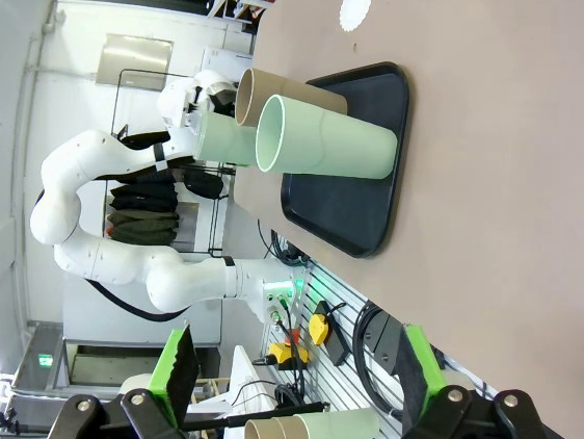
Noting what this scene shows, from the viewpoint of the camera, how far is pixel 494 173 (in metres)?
0.320

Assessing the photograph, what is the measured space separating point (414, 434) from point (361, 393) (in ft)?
2.337

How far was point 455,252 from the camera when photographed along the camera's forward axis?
1.180ft

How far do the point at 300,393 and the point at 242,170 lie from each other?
632 millimetres

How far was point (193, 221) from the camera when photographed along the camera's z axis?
4345 mm

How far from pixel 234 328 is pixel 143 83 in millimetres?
2818

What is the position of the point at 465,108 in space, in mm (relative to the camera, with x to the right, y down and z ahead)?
(180, -116, 355)

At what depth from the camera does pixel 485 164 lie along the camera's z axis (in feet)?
1.079

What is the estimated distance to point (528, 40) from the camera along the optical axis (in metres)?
0.275

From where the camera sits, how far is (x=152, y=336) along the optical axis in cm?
394.9

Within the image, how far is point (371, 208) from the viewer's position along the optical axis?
0.497 metres

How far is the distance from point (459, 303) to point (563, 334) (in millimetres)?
121

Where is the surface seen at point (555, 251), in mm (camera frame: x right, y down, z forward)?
(215, 24, 255)

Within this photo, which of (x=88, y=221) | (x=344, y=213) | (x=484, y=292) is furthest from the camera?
(x=88, y=221)

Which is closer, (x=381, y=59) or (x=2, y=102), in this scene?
(x=381, y=59)

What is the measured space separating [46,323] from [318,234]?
4799 millimetres

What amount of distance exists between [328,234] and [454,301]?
0.267 m

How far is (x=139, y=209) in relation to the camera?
3.826 m

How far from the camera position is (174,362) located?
0.381ft

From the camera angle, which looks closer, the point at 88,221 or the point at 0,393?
the point at 0,393

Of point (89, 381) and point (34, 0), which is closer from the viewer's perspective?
point (34, 0)

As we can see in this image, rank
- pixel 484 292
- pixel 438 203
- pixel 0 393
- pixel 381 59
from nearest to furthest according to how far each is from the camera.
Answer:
1. pixel 484 292
2. pixel 438 203
3. pixel 381 59
4. pixel 0 393

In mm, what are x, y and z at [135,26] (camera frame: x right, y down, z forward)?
(-1749, -2186, 3625)
